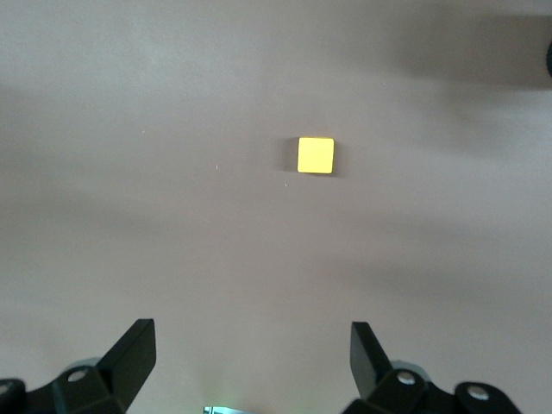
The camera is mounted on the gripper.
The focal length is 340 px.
### In this wrist-cam shot, should you move up or down to point straight at the small bright yellow cube?
up

### How far does the arm still need to advance before the fingertips are even with the small bright yellow cube? (in cm)
33.1 cm

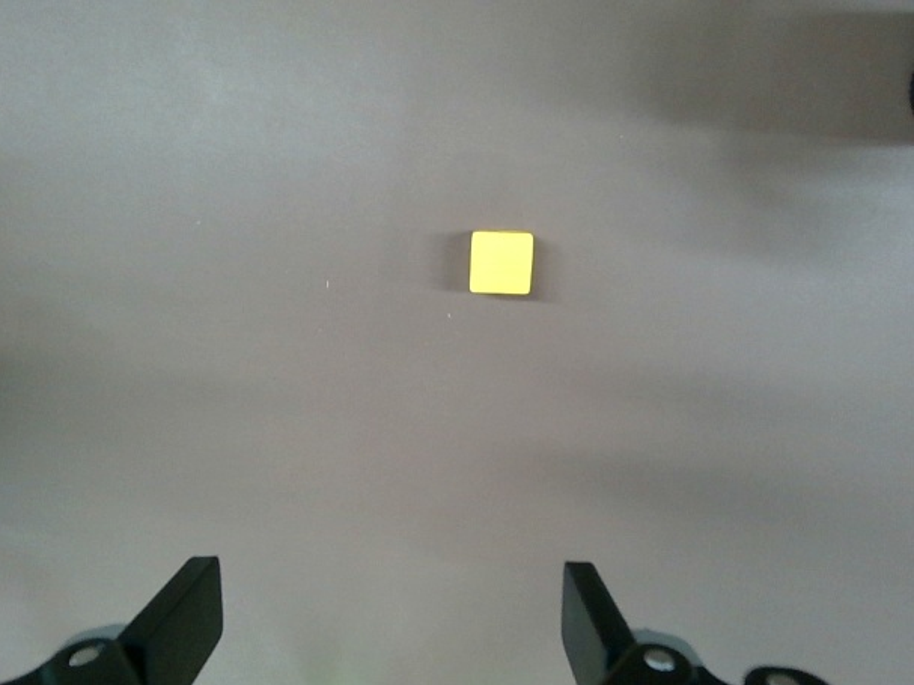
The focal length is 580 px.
### In this wrist-cam shot, should you move up or down to point straight at the small bright yellow cube?
up

### How far does the arm still need to advance before the fingertips are even with the small bright yellow cube? (in cm)
32.8 cm

